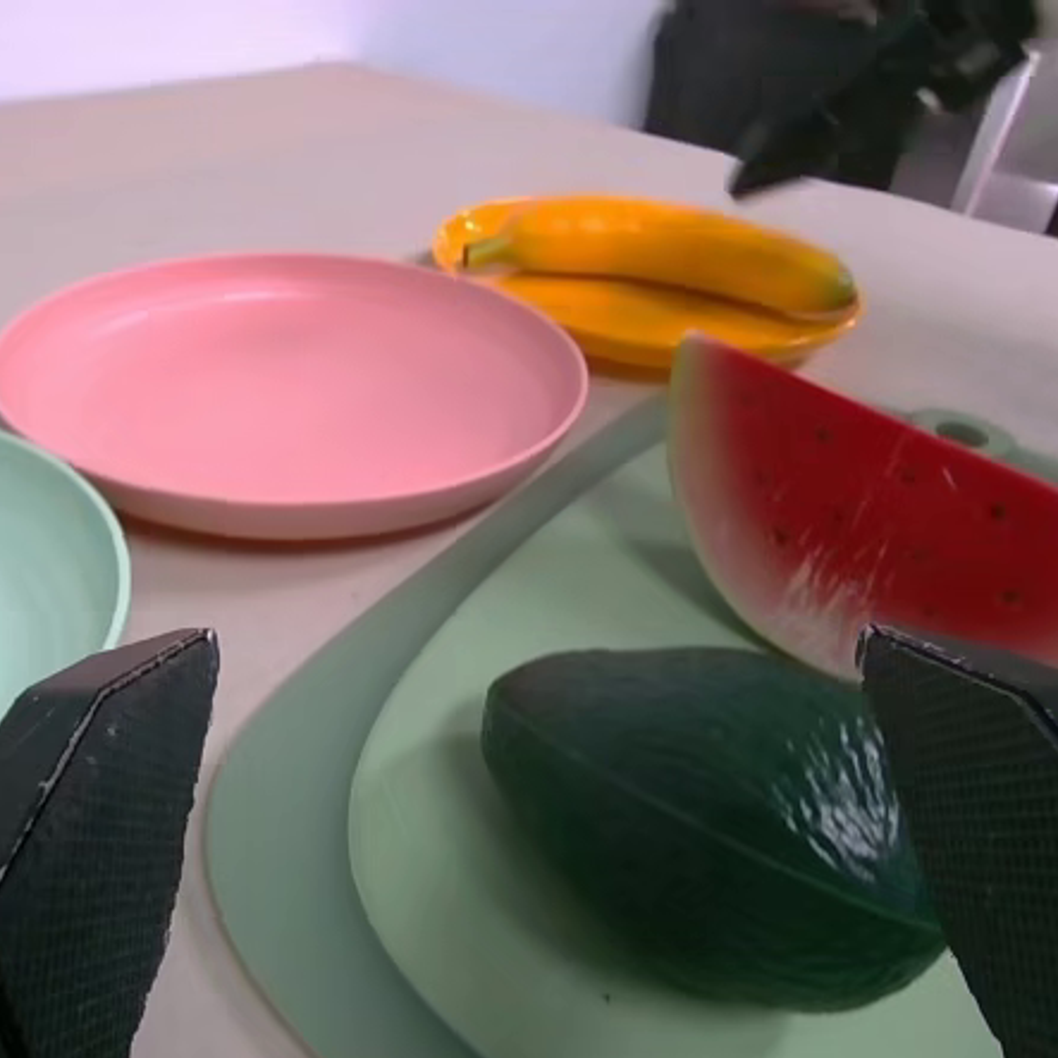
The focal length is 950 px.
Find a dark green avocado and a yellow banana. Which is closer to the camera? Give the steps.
Dark green avocado: pixel (708, 794), depth ≈ 13.2 cm
Yellow banana: pixel (665, 244), depth ≈ 44.7 cm
Compare the depths: 13.2 < 44.7
Closer to the camera: dark green avocado
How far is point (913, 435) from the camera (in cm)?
21.7
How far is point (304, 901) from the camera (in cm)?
16.5
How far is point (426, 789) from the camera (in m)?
0.186
